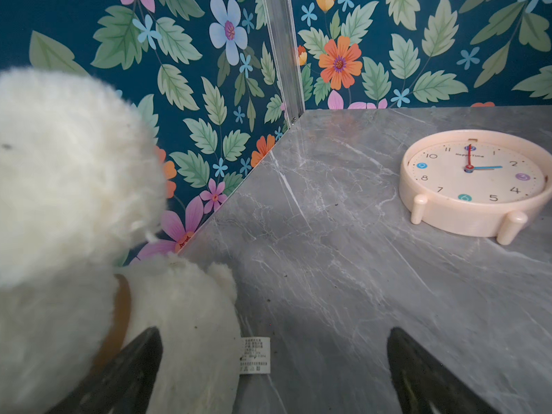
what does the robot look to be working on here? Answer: It looks like it's handling or approaching a white plush toy on a tabletop, though the exact task isn't clear.
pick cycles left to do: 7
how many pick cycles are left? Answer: 7 pick cycles
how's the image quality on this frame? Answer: Usable, but a bit soft and blurry up close
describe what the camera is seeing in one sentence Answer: A fluffy white plush toy with a tag sits close to the camera on a grey marbled surface, with a round pale clock lying face up to the right and dark blue floral wallpaper behind.
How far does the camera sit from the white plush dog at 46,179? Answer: about 5.7 centimetres
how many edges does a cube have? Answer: 12 edges
